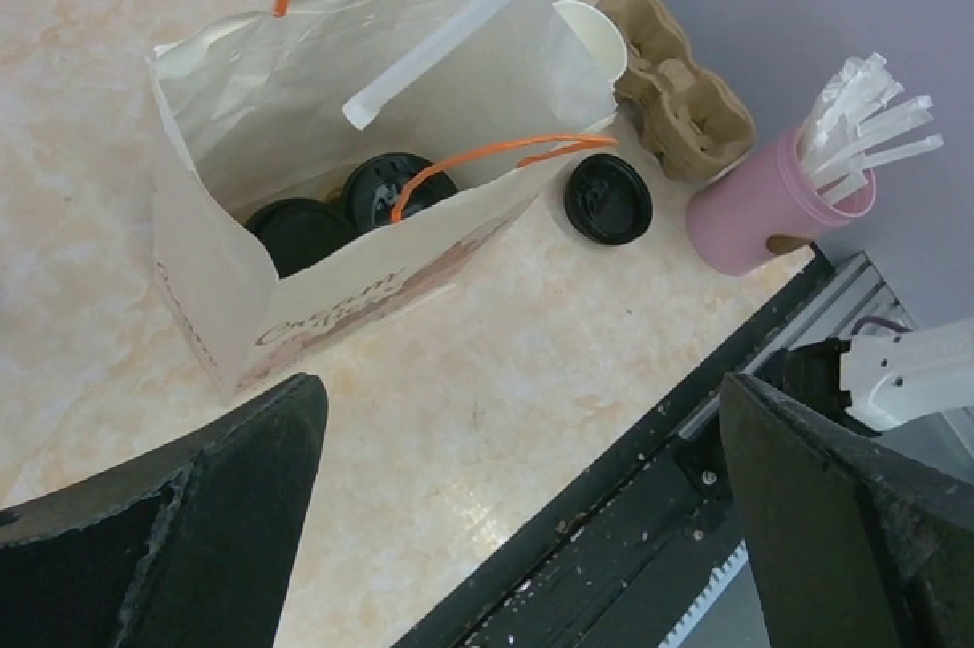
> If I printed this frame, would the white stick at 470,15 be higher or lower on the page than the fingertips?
higher
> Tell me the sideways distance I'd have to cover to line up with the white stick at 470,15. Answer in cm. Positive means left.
+2.2
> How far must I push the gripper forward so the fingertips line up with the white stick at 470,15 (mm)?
205
